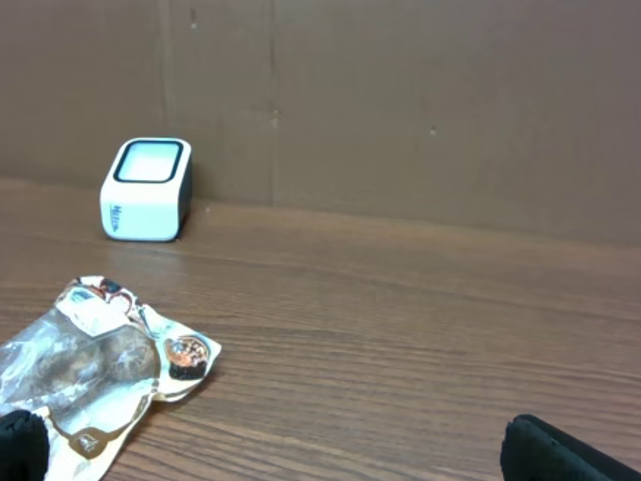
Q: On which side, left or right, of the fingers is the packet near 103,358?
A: Left
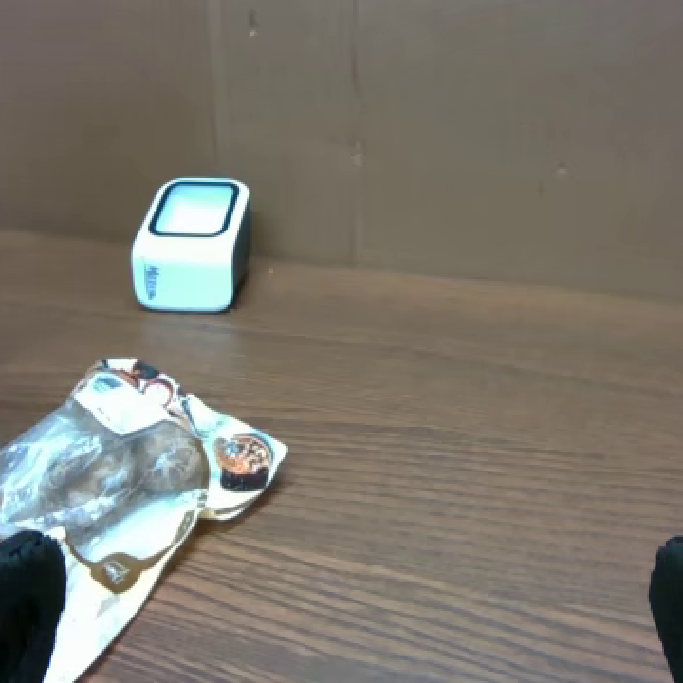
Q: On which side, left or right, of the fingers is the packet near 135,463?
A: Left
